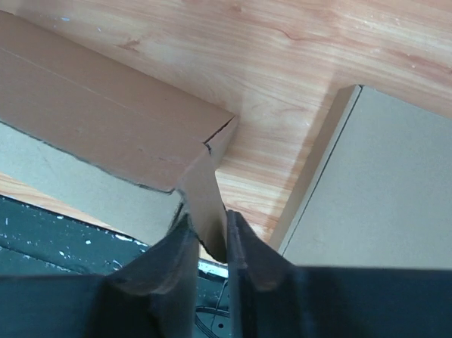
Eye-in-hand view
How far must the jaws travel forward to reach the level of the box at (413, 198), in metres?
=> 0.076 m
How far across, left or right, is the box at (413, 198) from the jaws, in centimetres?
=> 16.9 cm right
